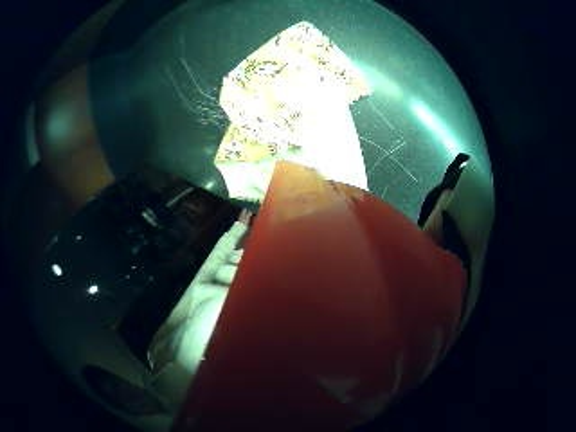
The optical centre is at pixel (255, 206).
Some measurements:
(1) What's the 3D distance point (193,177) to point (263,186)? Roughly is fine.
Solution: 297 millimeters
(2) Need the farther of point (371,146) and point (189,161) from the camera.
Solution: point (189,161)
(3) So how far away from us is point (362,155) in this picture? Roughly is fine.
Solution: 190 millimeters
(4) Can you tell if point (193,177) is more than 800 millimeters away from the camera? True or false?
Solution: false
(5) Say whether point (173,152) sits closer to the lens than point (371,157) does. True or false?
Solution: false
(6) What distance separates point (263,186) from the camera? Roughly is fine.
Solution: 327 millimeters
(7) Point (173,152) from point (189,161), distance? Roughly is fine.
Solution: 93 millimeters
